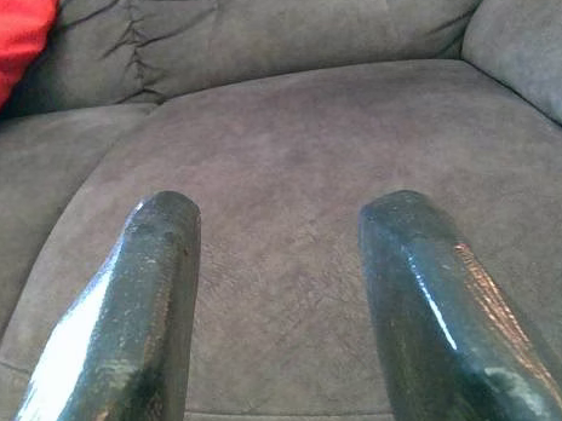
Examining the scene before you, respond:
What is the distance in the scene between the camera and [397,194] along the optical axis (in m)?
0.10

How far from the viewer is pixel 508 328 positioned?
0.205 ft

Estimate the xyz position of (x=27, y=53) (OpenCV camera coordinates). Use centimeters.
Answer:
(-37.1, -22.9, 67.6)

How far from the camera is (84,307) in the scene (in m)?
0.06

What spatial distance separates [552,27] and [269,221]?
0.35m

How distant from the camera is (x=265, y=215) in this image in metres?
0.38

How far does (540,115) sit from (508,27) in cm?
16.5

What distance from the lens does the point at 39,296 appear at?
0.38 metres

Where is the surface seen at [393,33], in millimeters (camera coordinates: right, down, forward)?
(153, -244, 669)

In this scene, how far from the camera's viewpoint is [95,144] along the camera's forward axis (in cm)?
58.6

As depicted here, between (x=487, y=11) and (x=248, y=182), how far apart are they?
42.6 cm

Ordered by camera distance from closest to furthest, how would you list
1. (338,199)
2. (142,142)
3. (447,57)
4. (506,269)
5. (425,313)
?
(425,313)
(506,269)
(338,199)
(142,142)
(447,57)

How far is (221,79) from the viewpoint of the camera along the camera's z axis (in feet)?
2.35

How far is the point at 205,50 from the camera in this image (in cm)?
71.1

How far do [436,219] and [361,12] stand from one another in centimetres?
64.7

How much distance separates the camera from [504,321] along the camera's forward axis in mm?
63

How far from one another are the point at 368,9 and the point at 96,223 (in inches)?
18.50

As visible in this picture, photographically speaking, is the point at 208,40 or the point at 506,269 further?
the point at 208,40

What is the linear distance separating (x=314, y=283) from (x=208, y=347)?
0.08 m

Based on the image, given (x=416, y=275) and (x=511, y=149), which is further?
(x=511, y=149)

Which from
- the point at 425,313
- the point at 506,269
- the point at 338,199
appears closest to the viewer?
the point at 425,313

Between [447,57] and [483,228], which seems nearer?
[483,228]

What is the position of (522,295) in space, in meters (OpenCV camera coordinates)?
(0.144, 0.051, 0.308)
